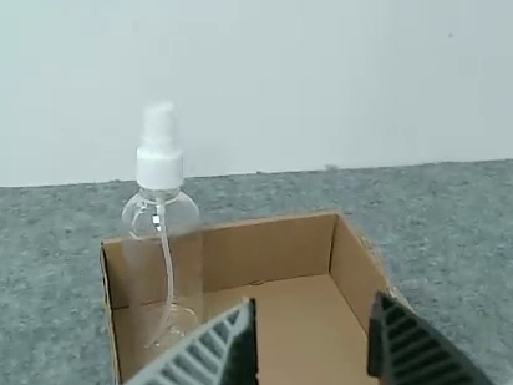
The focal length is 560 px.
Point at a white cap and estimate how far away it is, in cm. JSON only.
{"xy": [160, 155], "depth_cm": 27.1}
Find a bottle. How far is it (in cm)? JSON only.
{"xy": [162, 244], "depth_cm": 29.5}
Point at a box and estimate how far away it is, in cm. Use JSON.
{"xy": [311, 275], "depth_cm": 40.2}
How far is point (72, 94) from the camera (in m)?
0.434
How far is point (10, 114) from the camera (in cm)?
42.9
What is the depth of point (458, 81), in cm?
53.3
